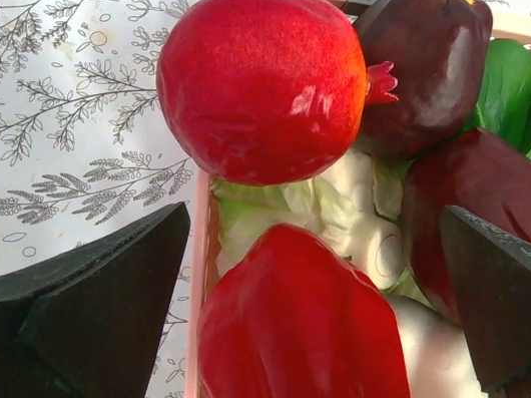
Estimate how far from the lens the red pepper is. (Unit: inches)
Its depth is about 5.4 in.

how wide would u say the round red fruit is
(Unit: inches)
The round red fruit: about 2.7 in.

